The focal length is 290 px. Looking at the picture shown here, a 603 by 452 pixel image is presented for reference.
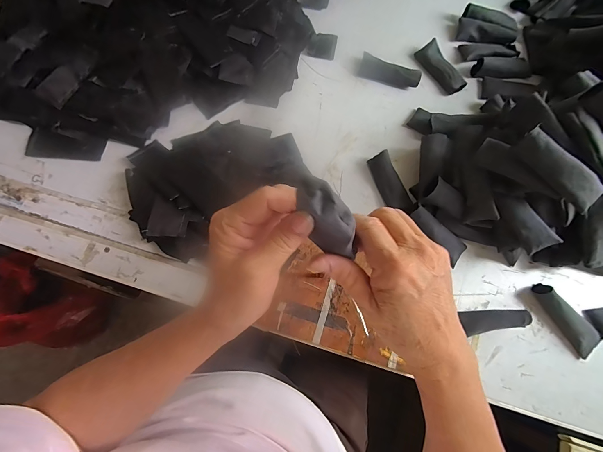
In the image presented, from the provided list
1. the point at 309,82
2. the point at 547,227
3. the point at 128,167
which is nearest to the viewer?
the point at 547,227

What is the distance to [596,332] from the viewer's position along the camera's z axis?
1.337 feet

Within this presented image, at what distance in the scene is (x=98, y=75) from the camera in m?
0.473

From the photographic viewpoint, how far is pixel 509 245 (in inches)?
16.22

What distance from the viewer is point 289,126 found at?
493mm

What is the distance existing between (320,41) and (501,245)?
18.27 inches

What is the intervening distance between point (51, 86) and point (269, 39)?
36.0 cm

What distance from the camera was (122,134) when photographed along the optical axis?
18.39 inches

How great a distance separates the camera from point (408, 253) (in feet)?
0.628

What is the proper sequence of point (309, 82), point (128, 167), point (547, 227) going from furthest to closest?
point (309, 82) > point (128, 167) > point (547, 227)

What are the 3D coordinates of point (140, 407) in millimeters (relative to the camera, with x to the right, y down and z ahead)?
(-132, 149, 240)

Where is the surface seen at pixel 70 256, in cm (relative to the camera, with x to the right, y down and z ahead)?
(-33.2, 4.4, 42.0)

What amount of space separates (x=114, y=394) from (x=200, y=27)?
1.722ft

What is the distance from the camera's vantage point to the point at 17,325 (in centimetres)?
83.7

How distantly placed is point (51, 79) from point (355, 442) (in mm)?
720

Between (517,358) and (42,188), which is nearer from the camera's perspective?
(517,358)

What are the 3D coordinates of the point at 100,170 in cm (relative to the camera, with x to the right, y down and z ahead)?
(-31.4, -8.6, 45.6)

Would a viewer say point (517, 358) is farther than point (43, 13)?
No

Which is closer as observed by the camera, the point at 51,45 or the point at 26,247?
the point at 26,247

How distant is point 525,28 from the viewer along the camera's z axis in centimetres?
56.6

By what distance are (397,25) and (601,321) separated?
598 mm

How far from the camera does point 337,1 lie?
0.578m

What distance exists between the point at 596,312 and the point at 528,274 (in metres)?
0.097
